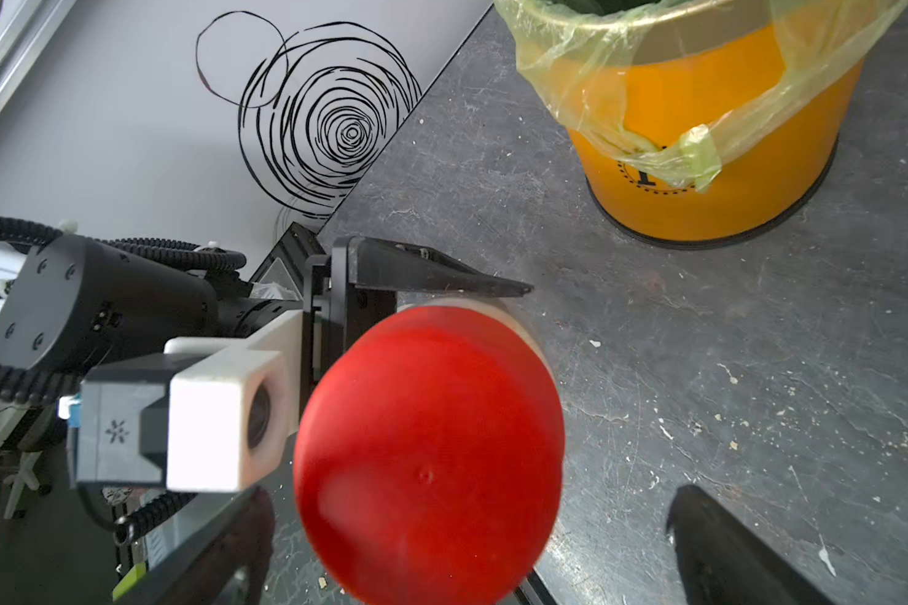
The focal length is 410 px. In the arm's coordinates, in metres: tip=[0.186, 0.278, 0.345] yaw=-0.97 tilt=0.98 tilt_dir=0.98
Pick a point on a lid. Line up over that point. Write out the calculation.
Lid: pixel (426, 478)
Going straight down, the gripper lands at: (477, 505)
Gap right in the picture ≈ -0.007 m
Gap up in the picture ≈ 0.006 m
Picture right, in the arm's axes = (cos(yaw), sin(yaw)) = (cos(-0.97), sin(-0.97)) = (0.565, -0.825)
Picture up, in the arm's axes = (-sin(yaw), cos(yaw)) = (0.825, 0.565)
Move = gap right × picture right + gap up × picture up = -0.007 × (0.565, -0.825) + 0.006 × (0.825, 0.565) = (0.001, 0.009) m
Target = tip + move = (0.186, 0.278) + (0.001, 0.009) = (0.187, 0.287) m
Length of the move = √(0.001² + 0.009²) = 0.009 m
Lined up already (within 0.02 m)? 0.009 < 0.02, so yes
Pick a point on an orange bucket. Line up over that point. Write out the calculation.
Orange bucket: pixel (708, 128)
Going straight down, the gripper lands at: (477, 505)
Gap right in the picture ≈ 0.079 m
Gap up in the picture ≈ 0.177 m
Picture right, in the arm's axes = (cos(yaw), sin(yaw)) = (cos(-0.97), sin(-0.97)) = (0.565, -0.825)
Picture up, in the arm's axes = (-sin(yaw), cos(yaw)) = (0.825, 0.565)
Move = gap right × picture right + gap up × picture up = 0.079 × (0.565, -0.825) + 0.177 × (0.825, 0.565) = (0.191, 0.035) m
Target = tip + move = (0.186, 0.278) + (0.191, 0.035) = (0.377, 0.313) m
Length of the move = √(0.191² + 0.035²) = 0.194 m
Lined up already (within 0.02 m)? 0.194 ≥ 0.02, so no
